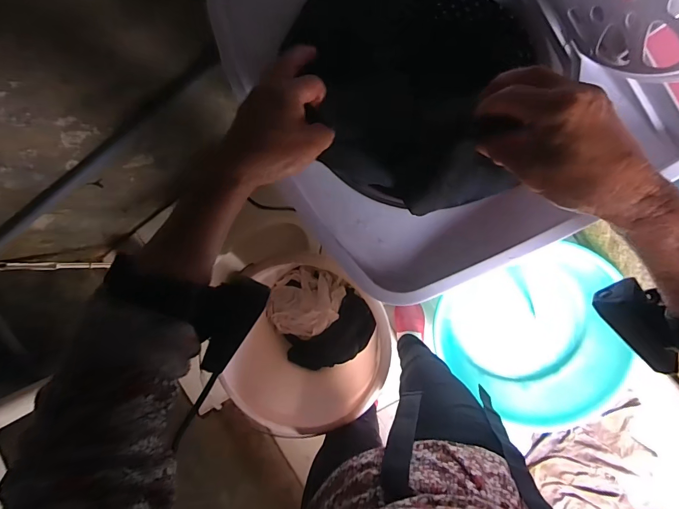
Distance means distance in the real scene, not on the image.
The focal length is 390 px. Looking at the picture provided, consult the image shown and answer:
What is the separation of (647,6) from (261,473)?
136.9cm

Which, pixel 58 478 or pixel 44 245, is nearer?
pixel 58 478

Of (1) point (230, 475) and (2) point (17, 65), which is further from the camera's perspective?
(1) point (230, 475)

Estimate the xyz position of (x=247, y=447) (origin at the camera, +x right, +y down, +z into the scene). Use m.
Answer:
(-0.299, 0.626, 1.258)

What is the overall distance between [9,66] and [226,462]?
1110mm

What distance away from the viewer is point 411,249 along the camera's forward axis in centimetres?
40.0

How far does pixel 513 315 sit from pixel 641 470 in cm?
52.6

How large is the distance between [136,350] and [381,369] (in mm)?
574

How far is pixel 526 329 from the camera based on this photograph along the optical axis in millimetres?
1276

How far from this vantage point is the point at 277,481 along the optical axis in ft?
4.04

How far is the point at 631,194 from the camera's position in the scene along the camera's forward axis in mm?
221

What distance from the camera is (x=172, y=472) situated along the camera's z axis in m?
0.25

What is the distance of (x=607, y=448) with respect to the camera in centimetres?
113.6

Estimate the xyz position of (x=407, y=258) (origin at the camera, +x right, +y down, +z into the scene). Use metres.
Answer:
(0.071, 0.004, 0.401)

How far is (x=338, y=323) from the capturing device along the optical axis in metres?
1.02

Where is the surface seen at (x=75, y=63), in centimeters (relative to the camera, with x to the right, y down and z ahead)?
(-39.6, -28.6, 58.2)

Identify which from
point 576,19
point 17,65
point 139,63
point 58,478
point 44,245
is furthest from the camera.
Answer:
point 44,245

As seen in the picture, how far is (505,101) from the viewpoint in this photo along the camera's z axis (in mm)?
260

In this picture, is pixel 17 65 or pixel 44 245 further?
pixel 44 245

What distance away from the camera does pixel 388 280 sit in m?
0.41

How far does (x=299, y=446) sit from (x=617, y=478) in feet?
3.21

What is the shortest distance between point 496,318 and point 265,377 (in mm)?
831

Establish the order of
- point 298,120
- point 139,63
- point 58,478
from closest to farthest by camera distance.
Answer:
1. point 58,478
2. point 298,120
3. point 139,63
